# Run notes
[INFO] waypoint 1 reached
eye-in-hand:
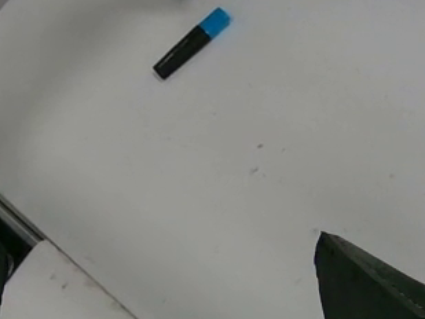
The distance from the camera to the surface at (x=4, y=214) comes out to sixty-three centimetres.
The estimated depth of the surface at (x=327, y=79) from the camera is fifty-five centimetres.
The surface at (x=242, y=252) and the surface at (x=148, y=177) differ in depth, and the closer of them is the surface at (x=242, y=252).
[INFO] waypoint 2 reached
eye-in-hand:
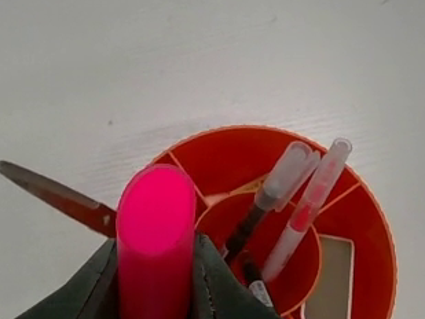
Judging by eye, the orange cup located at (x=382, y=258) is twenty-nine centimetres from the camera.
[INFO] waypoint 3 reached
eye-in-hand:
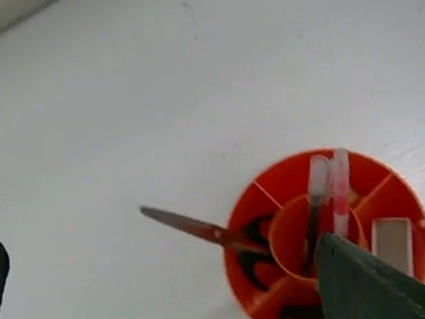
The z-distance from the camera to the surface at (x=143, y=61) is sixty-five centimetres.
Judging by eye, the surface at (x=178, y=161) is fifty-eight centimetres from the camera.
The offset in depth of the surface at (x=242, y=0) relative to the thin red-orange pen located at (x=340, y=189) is twenty-seven centimetres.
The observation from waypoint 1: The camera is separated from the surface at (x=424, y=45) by fifty-three centimetres.
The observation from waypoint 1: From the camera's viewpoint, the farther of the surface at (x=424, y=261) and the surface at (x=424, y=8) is the surface at (x=424, y=8).
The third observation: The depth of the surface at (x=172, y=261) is fifty-four centimetres.
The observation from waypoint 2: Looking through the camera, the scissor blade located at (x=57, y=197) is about twenty-three centimetres away.
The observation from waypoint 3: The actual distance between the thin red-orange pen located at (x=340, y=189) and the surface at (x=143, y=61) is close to thirty-six centimetres.
